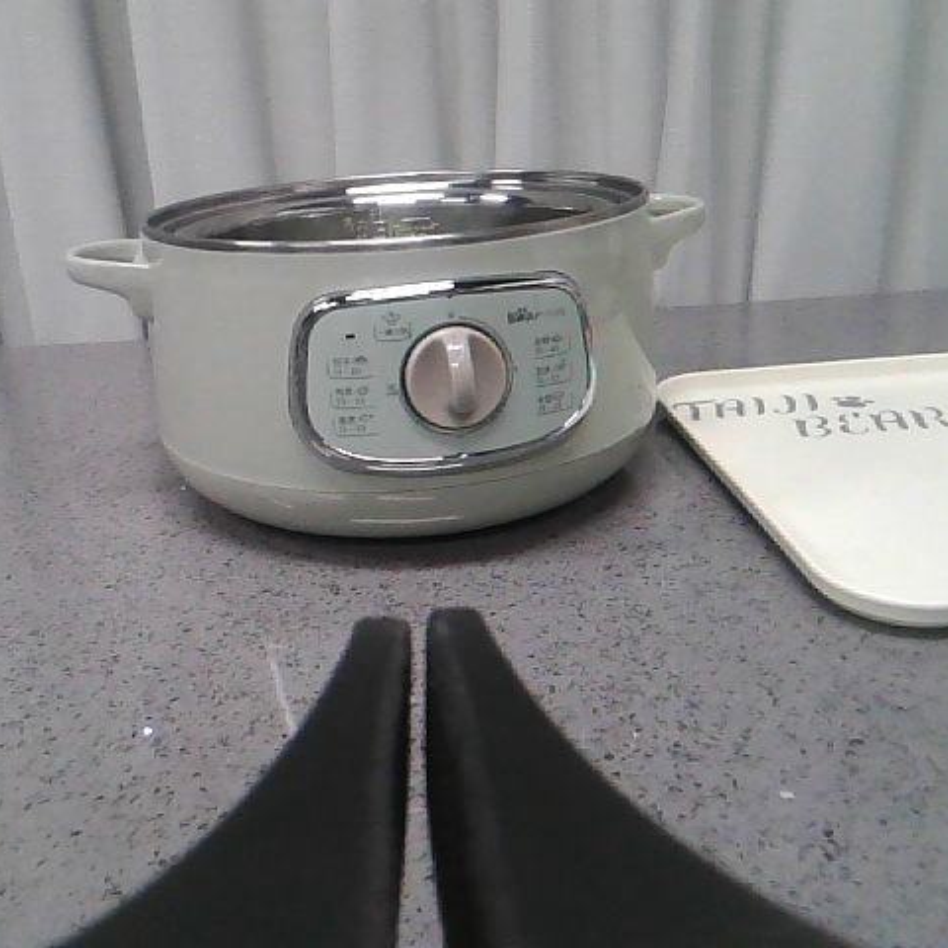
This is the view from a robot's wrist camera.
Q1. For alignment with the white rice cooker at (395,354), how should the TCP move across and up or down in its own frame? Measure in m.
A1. left 0.001 metres; down 0.035 metres

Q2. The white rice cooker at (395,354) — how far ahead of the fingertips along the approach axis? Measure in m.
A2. 0.249 metres

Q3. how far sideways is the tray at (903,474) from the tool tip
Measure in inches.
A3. right 9.1 inches

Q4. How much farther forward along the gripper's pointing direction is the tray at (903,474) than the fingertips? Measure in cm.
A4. 30.7 centimetres

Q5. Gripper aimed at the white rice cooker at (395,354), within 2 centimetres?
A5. no

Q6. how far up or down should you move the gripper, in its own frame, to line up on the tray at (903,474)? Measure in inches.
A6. down 4.4 inches

